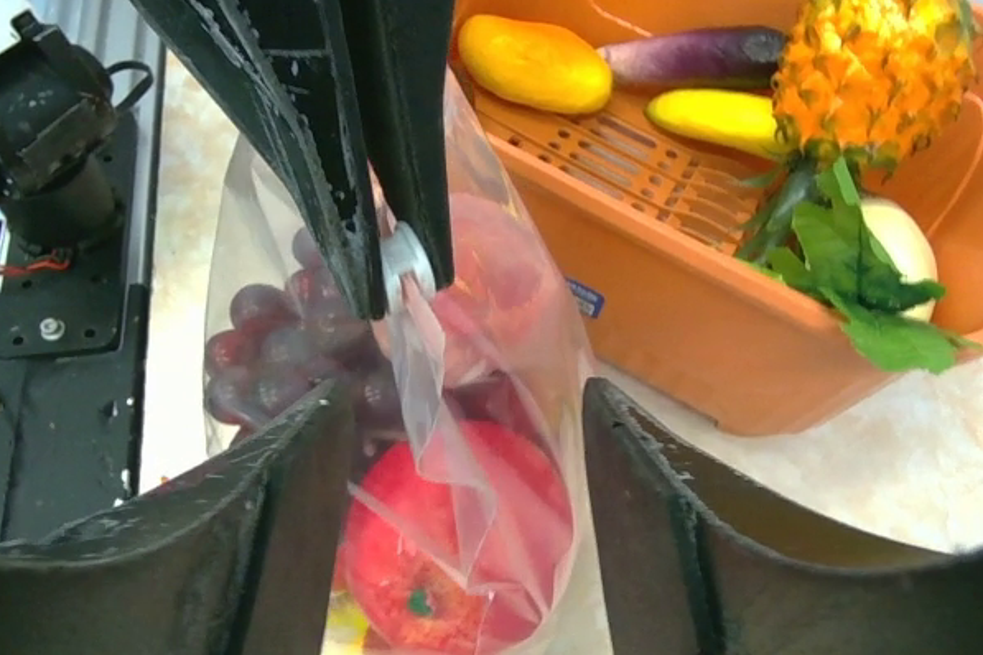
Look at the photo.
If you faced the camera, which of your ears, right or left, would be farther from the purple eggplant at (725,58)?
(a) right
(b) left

(a) right

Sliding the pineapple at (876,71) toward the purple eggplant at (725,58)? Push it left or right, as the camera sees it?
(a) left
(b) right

(a) left

